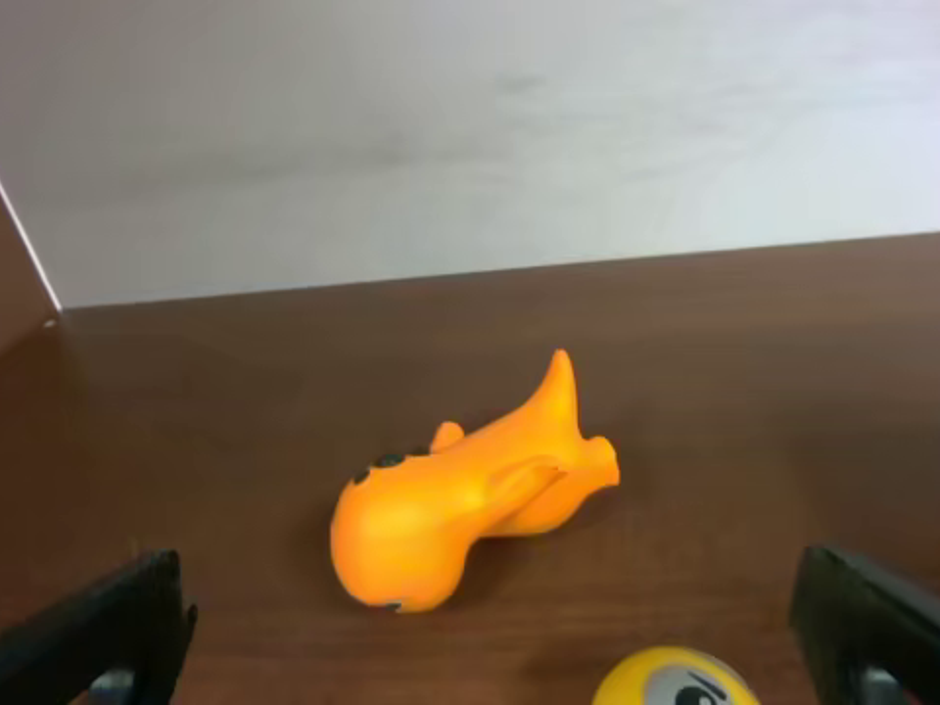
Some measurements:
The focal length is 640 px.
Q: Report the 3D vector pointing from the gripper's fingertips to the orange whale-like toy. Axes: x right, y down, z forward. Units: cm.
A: (0.2, 2.2, 18.7)
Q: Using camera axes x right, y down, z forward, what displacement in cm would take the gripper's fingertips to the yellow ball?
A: (5.3, 6.5, 9.9)
